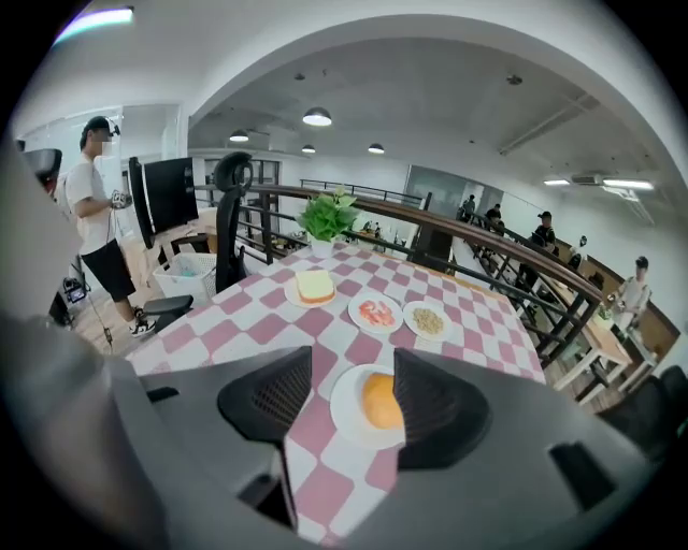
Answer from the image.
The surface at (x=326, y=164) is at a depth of 566 cm.
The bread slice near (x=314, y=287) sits 45 cm from the camera.
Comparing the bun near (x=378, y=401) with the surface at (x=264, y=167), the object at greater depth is the surface at (x=264, y=167).
